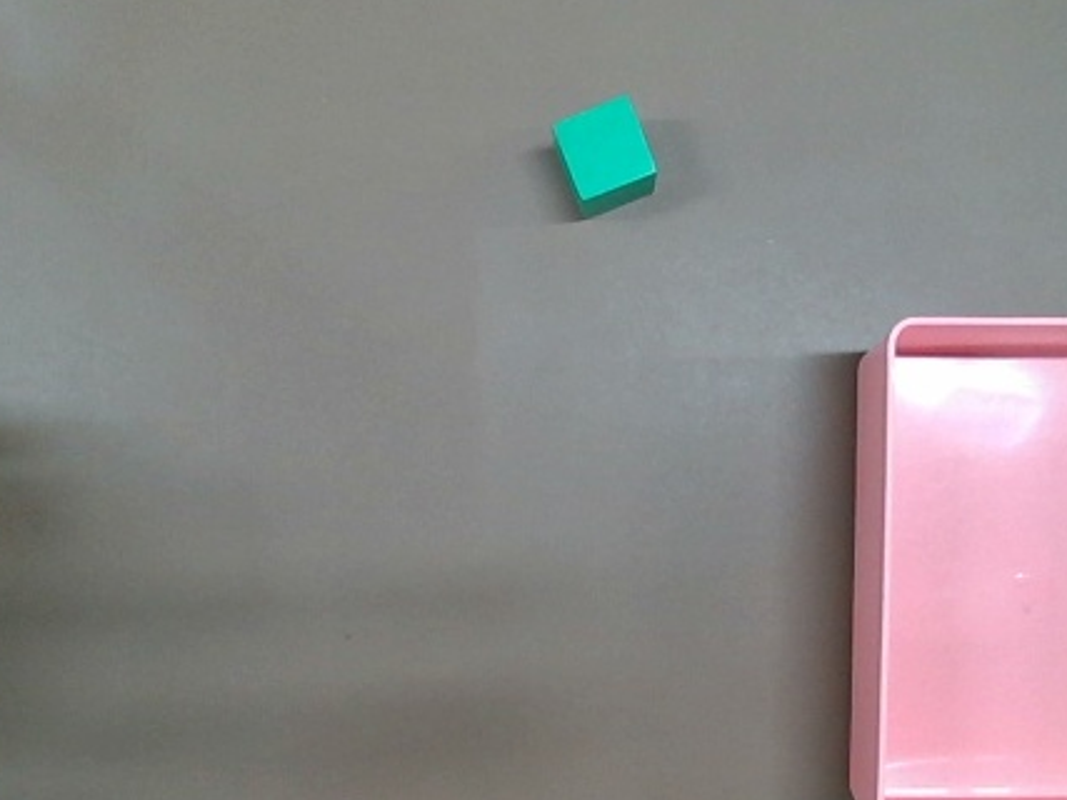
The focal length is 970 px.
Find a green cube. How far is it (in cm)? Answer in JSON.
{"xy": [605, 151], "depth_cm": 56.7}
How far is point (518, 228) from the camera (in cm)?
62.1
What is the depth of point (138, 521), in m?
0.640
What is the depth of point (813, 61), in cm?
60.9
